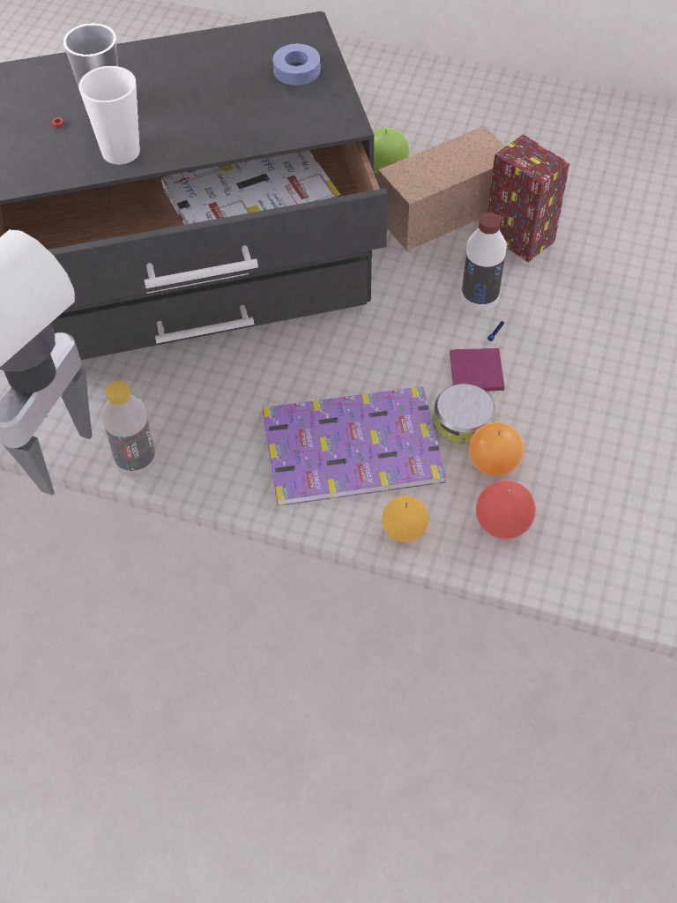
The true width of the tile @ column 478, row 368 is 0.07 metres.
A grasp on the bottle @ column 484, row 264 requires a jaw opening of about 0.05 metres.
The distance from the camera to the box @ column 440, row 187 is 1.82 metres.
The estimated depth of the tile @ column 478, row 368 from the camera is 1.73 metres.
